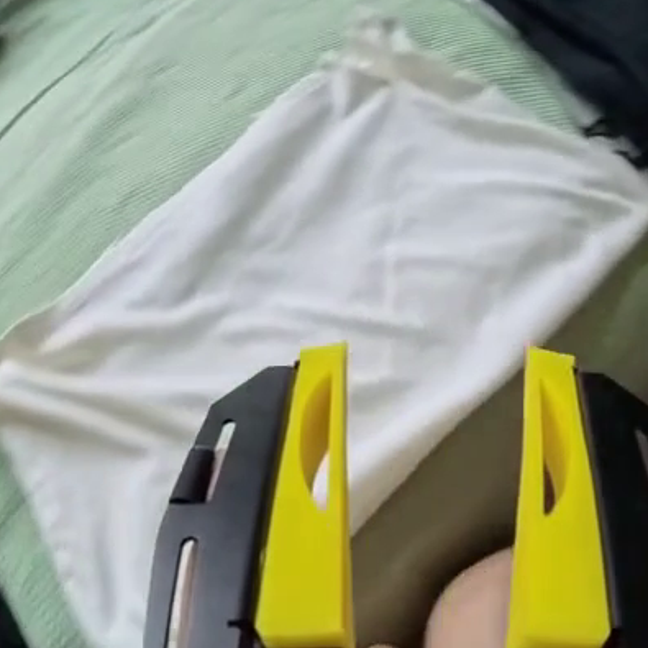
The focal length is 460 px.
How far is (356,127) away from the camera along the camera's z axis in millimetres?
401

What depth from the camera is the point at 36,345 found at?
1.329ft

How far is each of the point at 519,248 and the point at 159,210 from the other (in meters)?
0.320

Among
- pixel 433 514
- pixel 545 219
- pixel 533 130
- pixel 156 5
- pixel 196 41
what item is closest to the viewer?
pixel 433 514

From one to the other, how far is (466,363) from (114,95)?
1.853ft

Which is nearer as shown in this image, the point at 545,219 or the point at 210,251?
the point at 545,219

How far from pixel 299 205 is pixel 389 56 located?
21.1 cm

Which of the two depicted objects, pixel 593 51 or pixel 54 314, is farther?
pixel 54 314

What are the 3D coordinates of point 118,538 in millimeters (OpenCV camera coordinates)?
(-159, 150, 307)

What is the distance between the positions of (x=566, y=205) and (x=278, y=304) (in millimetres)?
233

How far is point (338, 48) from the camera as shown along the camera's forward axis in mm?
477

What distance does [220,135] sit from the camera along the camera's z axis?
451 millimetres

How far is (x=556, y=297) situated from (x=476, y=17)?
38.1 centimetres

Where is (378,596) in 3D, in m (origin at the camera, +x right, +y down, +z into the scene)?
(0.028, 0.177, 0.266)

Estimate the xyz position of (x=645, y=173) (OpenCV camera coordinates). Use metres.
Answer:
(0.267, -0.140, 0.320)

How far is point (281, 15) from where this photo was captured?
0.547 meters

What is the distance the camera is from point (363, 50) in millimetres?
459

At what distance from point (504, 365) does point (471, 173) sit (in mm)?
164

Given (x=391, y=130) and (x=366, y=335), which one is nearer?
(x=366, y=335)

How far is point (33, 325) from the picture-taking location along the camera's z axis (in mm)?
417

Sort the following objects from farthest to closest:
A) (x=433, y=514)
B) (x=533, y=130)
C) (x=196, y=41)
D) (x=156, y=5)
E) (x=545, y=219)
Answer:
(x=156, y=5) → (x=196, y=41) → (x=533, y=130) → (x=545, y=219) → (x=433, y=514)

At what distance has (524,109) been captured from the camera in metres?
0.381

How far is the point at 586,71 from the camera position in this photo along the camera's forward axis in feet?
1.054
